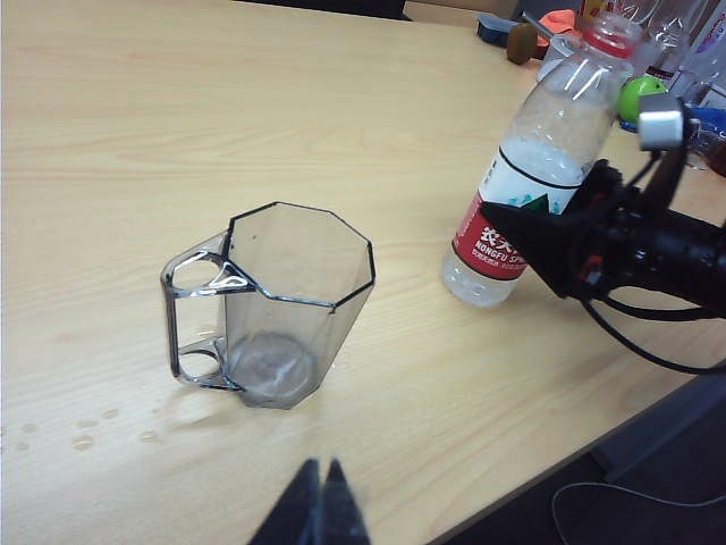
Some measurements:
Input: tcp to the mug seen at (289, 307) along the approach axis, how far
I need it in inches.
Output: The along-axis distance from the fingertips to the mug seen at (289, 307) works out to 5.7 in.
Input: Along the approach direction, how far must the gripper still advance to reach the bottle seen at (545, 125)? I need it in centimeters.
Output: Measured along the approach axis, the fingertips are short of the bottle seen at (545, 125) by 28.9 cm.
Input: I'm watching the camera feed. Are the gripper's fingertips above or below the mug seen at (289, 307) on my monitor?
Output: The gripper's fingertips appear below the mug seen at (289, 307) in the picture.
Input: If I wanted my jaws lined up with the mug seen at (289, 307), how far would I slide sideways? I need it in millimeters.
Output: The off-center distance of the mug seen at (289, 307) from the gripper centerline is 32 mm to the left.
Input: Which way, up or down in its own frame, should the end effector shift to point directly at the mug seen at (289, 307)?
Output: For pointing at the mug seen at (289, 307), the required vertical shift in the gripper's frame is down.
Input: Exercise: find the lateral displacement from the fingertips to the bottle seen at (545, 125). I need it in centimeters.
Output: I need to move sideways to line up with the bottle seen at (545, 125), and the move is 12.2 cm to the right.
